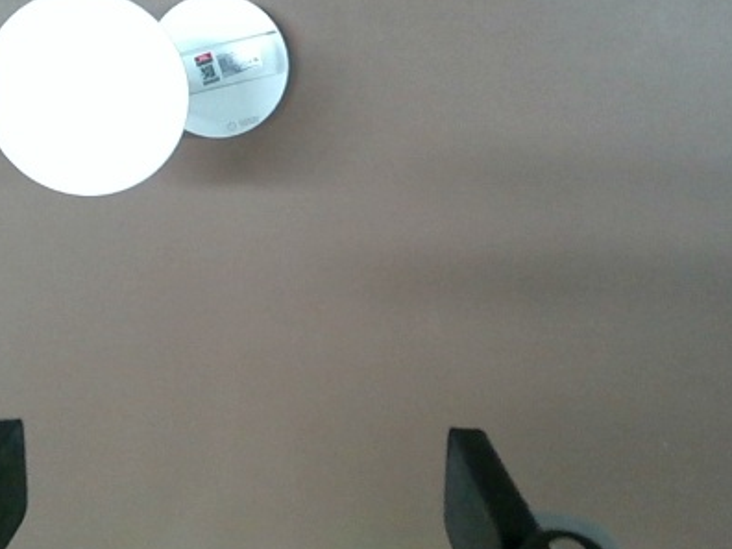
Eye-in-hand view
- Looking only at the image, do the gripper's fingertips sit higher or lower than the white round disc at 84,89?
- lower
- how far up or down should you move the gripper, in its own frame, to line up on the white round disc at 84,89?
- 4.0 inches up
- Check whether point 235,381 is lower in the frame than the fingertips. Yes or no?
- no
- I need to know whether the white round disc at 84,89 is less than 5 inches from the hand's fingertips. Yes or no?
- no
